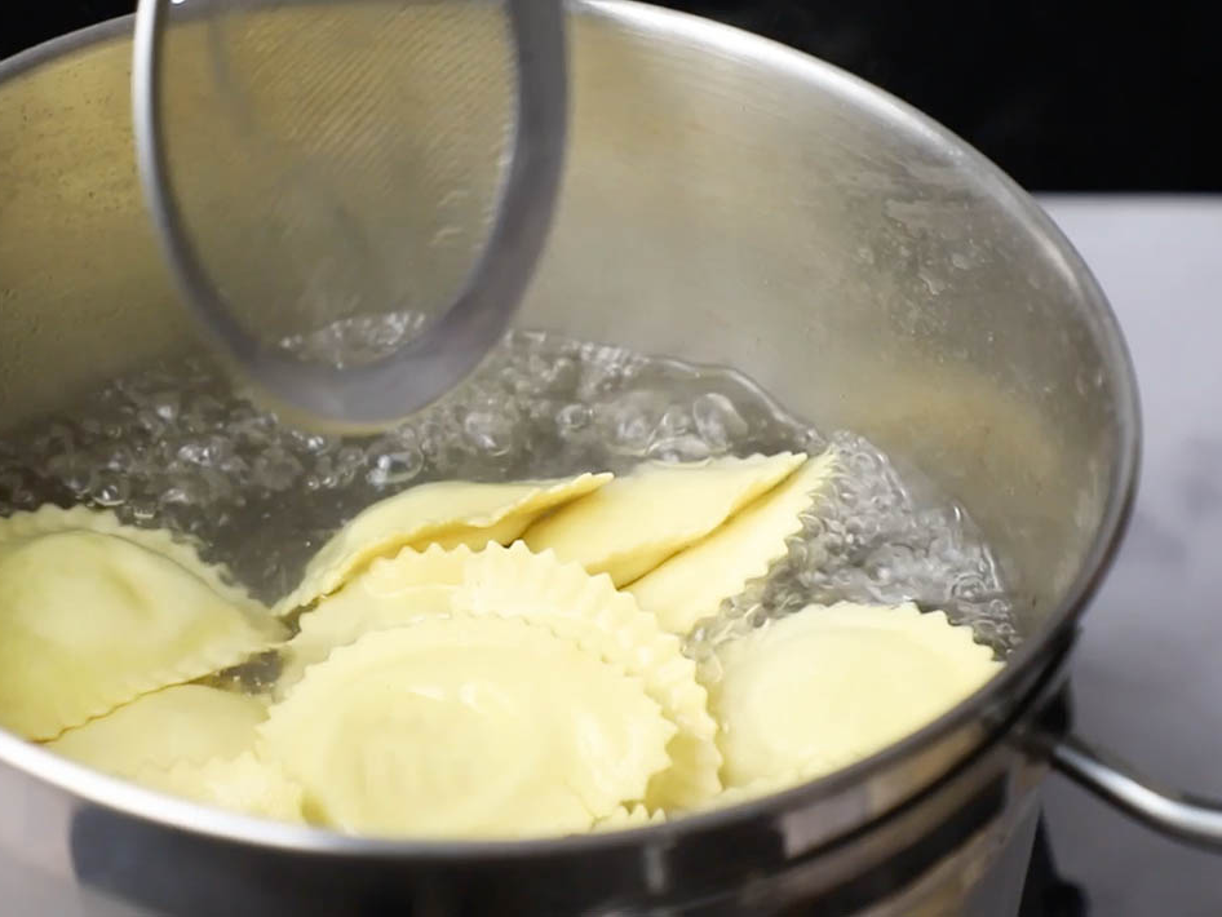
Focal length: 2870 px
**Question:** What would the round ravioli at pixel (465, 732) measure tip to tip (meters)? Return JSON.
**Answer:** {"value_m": 0.070}

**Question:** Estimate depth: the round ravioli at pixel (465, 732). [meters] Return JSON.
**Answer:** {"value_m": 0.481}

